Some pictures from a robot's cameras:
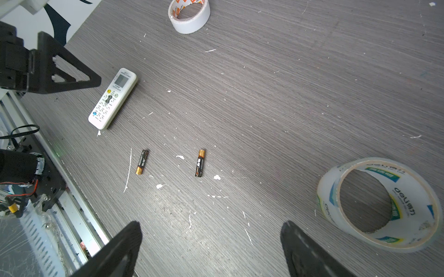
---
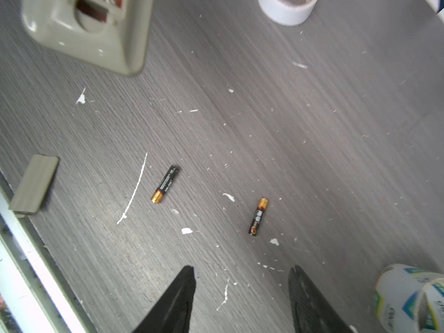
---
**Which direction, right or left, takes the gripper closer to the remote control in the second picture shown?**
Left

